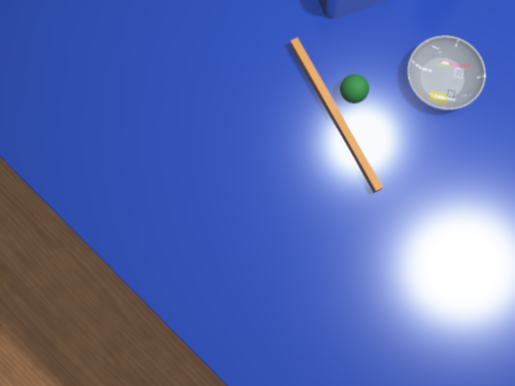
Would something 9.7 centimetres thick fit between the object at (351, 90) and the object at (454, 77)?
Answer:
No.
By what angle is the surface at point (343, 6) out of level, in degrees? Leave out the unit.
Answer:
90
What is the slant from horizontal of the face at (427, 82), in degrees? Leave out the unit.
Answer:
1
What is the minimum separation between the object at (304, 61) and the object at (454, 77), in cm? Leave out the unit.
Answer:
10.1
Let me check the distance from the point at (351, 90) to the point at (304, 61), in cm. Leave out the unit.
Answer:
8.0
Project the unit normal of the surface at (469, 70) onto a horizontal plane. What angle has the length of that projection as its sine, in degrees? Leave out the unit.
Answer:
42
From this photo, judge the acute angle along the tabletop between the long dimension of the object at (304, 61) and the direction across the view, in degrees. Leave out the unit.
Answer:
62
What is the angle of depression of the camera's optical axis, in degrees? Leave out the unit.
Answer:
79
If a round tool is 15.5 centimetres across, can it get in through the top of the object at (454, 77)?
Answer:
No.
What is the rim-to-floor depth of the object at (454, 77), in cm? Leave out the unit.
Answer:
2.3
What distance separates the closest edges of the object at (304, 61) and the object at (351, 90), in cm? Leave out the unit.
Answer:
1.4
